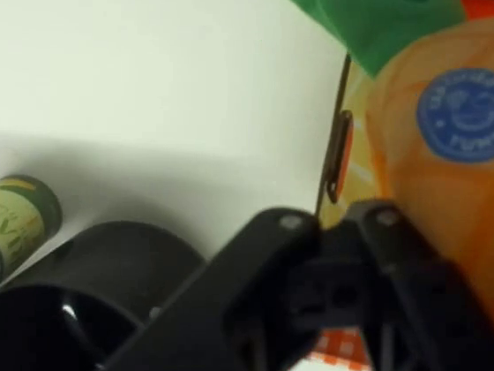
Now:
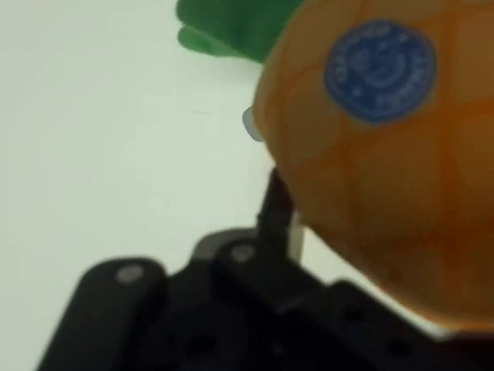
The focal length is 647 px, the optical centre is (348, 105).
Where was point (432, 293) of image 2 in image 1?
moved
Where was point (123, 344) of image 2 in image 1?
on the gripper
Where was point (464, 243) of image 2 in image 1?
moved
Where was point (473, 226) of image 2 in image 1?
moved
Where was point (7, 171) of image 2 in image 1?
out of view
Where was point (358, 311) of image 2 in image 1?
on the gripper
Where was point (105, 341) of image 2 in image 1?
on the gripper
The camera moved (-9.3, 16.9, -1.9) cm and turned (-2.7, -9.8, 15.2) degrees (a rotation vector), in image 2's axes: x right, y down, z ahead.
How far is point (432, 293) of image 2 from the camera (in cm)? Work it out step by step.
Same point in image 1: it moved, so can't triangulate
Depth by eye ~ 12.8 cm
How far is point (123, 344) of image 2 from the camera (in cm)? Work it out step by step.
Same point in image 1: it moves with the camera, so can't triangulate
Depth by eye ~ 9.2 cm
